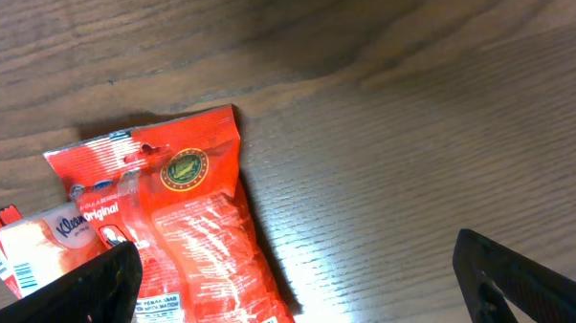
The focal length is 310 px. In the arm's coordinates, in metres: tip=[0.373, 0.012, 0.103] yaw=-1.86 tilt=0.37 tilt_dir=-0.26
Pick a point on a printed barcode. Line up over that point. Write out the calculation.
Printed barcode: pixel (26, 278)
Going straight down, the gripper lands at: (292, 192)
Gap right in the picture ≈ -0.138 m
Gap up in the picture ≈ -0.036 m
Picture right, in the arm's axes = (cos(yaw), sin(yaw)) = (cos(-1.86), sin(-1.86)) = (-0.285, -0.958)
Picture up, in the arm's axes = (-sin(yaw), cos(yaw)) = (0.958, -0.285)
Move = gap right · picture right + gap up · picture up = -0.138 · (-0.285, -0.958) + (-0.036) · (0.958, -0.285) = (0.005, 0.142) m
Goal = tip + move = (0.373, 0.012) + (0.005, 0.142) = (0.378, 0.154) m
Distance to move = √(0.005² + 0.142²) = 0.142 m
Lined up to begin with (within 0.02 m)? 0.142 ≥ 0.02, so no
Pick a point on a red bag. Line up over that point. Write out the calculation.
Red bag: pixel (149, 176)
Going straight down, the gripper lands at: (292, 192)
Gap right in the picture ≈ -0.084 m
Gap up in the picture ≈ 0.015 m
Picture right, in the arm's axes = (cos(yaw), sin(yaw)) = (cos(-1.86), sin(-1.86)) = (-0.285, -0.958)
Picture up, in the arm's axes = (-sin(yaw), cos(yaw)) = (0.958, -0.285)
Move = gap right · picture right + gap up · picture up = -0.084 · (-0.285, -0.958) + 0.015 · (0.958, -0.285) = (0.038, 0.076) m
Goal = tip + move = (0.373, 0.012) + (0.038, 0.076) = (0.411, 0.088) m
Distance to move = √(0.038² + 0.076²) = 0.085 m
Lined up to begin with (within 0.02 m)? 0.085 ≥ 0.02, so no
